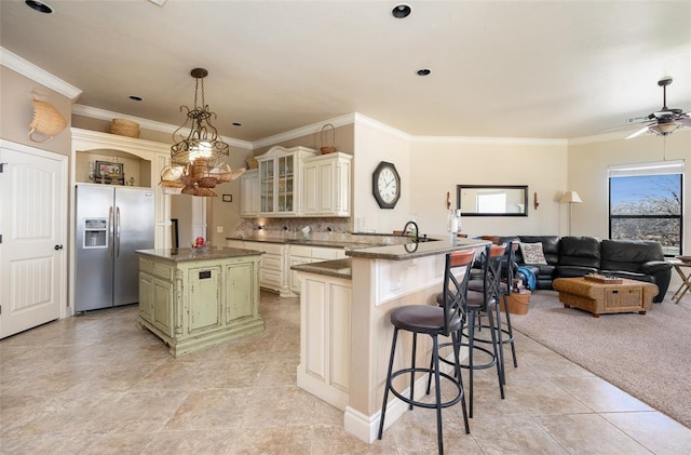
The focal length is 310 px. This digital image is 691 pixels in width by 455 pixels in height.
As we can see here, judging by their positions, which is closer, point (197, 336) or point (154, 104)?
point (197, 336)

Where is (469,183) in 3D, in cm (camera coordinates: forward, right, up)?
(617, 244, 87)

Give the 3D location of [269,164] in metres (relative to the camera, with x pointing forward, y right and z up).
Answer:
(5.65, -1.38, 1.13)

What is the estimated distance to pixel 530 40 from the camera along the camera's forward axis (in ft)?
9.14

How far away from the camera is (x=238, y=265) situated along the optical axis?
10.4 feet

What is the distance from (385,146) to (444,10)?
3.09 meters

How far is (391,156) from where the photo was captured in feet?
18.3

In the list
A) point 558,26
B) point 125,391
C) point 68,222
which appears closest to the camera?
point 125,391

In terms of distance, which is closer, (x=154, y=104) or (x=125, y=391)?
(x=125, y=391)

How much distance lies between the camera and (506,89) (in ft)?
12.6

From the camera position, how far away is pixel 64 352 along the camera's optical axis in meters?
2.82

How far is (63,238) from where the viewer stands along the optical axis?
3789 millimetres

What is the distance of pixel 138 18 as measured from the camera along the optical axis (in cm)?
250

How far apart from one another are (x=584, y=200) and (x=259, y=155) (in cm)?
644

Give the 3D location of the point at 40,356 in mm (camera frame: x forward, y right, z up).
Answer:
(2748, -2681, -1129)

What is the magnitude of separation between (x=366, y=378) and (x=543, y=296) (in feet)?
14.6

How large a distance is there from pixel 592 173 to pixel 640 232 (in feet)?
4.30

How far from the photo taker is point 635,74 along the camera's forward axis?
344 cm

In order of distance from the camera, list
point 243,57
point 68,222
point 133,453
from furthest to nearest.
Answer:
point 68,222, point 243,57, point 133,453

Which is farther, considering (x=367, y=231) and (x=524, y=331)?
(x=367, y=231)

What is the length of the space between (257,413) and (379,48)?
3109mm

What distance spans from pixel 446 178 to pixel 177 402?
553cm

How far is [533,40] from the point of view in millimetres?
2787
